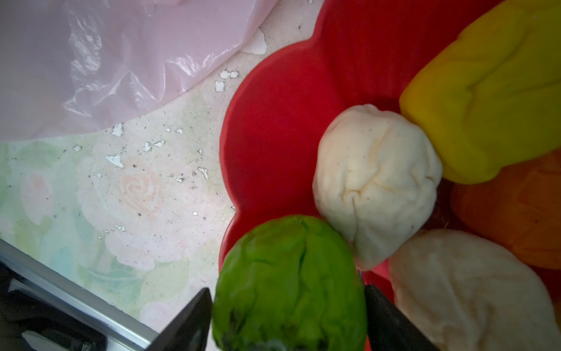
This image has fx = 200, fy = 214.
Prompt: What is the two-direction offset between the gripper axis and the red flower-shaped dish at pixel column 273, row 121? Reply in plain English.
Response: The in-plane displacement between the gripper axis and the red flower-shaped dish at pixel column 273, row 121 amounts to 0.5 cm to the left and 6.6 cm up.

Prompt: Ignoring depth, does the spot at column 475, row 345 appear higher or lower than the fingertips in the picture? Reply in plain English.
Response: The spot at column 475, row 345 is lower in the picture.

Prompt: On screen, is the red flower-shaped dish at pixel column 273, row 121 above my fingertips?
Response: Yes.

